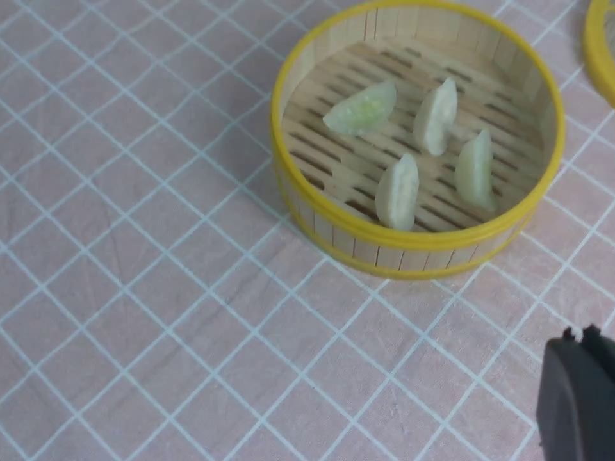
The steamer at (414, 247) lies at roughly 39.3 cm from the camera.
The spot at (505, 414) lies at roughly 39.6 cm from the camera.
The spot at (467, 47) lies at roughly 48.0 cm from the camera.
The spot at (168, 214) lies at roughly 48.0 cm from the camera.
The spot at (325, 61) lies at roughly 49.5 cm from the camera.
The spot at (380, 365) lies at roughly 41.6 cm from the camera.
